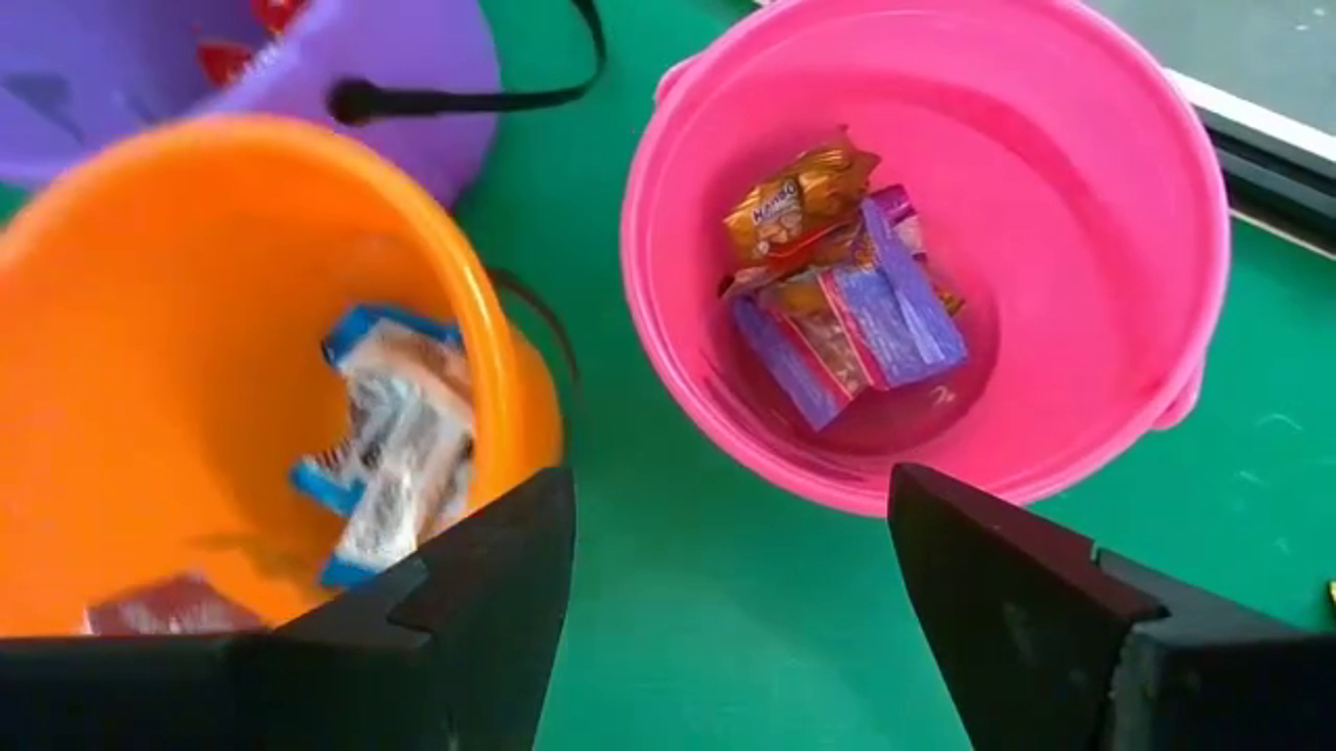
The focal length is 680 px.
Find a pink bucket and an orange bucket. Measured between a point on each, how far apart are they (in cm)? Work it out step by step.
Pink bucket: pixel (942, 230), depth ≈ 26.7 cm
Orange bucket: pixel (209, 357), depth ≈ 24.4 cm
Offset in the image plane ≈ 27.8 cm
Depth offset = 26.7 - 24.4 = 2.3 cm
Total distance = √(offset in the image plane² + depth offset²) = √(27.8² + 2.3²) = 27.9 cm
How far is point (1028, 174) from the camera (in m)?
0.22
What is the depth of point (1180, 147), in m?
0.17
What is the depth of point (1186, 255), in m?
0.17
